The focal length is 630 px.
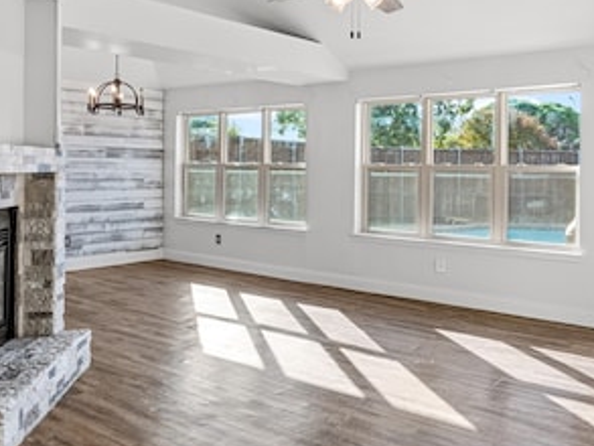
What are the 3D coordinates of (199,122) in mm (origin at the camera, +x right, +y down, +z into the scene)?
(-1362, -1458, 9095)

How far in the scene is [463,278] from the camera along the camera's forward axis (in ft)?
20.5

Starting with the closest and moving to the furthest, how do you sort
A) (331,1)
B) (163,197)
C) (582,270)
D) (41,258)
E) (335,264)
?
(331,1), (41,258), (582,270), (335,264), (163,197)

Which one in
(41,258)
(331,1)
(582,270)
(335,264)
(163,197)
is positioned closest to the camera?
(331,1)

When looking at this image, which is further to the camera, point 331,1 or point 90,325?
point 90,325

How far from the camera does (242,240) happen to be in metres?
8.34

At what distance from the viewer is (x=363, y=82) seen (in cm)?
689

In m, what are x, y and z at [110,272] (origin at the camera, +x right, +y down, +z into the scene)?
(-2.32, 0.60, 8.32)

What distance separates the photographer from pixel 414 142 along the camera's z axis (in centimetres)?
669

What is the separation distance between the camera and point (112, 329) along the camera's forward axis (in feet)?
18.5

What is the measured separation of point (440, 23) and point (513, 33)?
66 cm

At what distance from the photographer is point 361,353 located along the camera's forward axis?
4.82 meters

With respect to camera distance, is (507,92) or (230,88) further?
(230,88)

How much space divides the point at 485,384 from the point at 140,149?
636 centimetres

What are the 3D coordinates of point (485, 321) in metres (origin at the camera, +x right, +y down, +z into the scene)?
(1.72, 0.88, 5.68)

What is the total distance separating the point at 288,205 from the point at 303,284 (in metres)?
1.13

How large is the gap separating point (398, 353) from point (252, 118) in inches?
179

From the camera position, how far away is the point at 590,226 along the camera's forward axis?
5327 millimetres

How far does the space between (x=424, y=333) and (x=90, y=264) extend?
4970 mm

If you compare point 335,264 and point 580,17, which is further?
point 335,264

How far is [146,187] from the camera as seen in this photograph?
918cm

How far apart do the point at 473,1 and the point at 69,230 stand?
582 cm

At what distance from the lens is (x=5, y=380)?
370 centimetres
